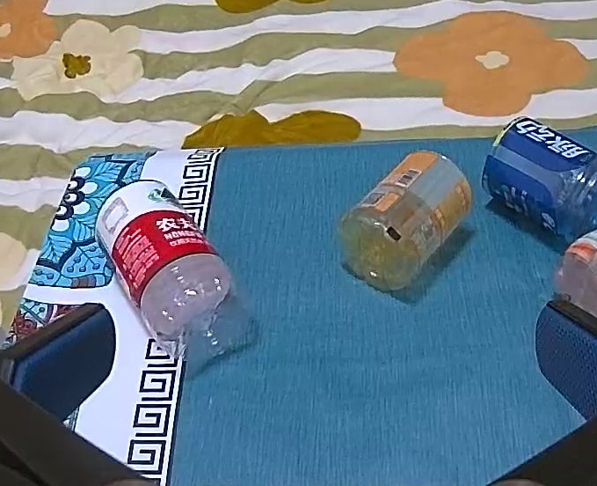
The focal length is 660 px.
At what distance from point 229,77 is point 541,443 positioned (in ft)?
2.566

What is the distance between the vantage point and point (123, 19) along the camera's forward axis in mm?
1137

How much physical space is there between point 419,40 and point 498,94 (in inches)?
6.98

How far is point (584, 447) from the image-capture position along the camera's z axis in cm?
7.1

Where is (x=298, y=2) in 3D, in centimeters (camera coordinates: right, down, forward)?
(-0.2, -41.8, 109.5)

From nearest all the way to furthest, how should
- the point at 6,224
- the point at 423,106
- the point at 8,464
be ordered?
the point at 8,464, the point at 6,224, the point at 423,106

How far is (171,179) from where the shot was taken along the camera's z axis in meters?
0.533

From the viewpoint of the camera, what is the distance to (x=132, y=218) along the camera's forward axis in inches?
16.38

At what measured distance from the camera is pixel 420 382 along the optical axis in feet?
1.246

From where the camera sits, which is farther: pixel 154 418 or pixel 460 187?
pixel 460 187

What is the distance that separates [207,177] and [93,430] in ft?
0.764

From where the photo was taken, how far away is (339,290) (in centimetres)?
43.5

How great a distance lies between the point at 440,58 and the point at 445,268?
0.598m

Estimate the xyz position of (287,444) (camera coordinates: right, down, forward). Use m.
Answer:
(-0.007, 0.114, 0.362)

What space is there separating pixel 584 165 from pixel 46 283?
0.386 meters

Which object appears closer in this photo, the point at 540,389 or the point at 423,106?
the point at 540,389

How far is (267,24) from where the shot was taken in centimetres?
106.6

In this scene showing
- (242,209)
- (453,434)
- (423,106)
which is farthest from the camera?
(423,106)

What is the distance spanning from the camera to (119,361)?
0.411m

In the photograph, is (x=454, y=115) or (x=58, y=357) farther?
(x=454, y=115)

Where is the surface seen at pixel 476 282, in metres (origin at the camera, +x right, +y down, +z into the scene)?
(0.117, 0.028, 0.426)

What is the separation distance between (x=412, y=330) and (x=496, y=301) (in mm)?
59

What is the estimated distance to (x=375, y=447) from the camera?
1.161 feet
